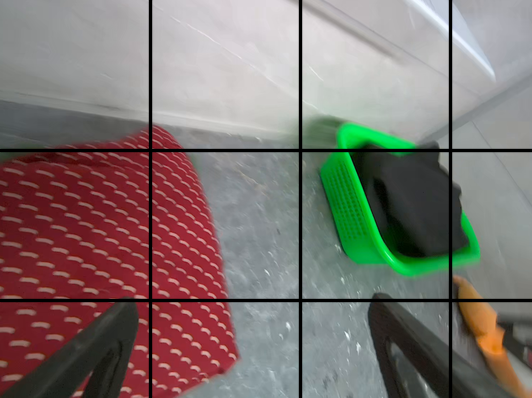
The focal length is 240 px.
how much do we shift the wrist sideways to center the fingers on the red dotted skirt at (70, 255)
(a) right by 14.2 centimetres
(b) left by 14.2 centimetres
b

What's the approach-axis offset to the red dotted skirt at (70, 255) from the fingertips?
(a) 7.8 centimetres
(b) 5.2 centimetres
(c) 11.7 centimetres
a

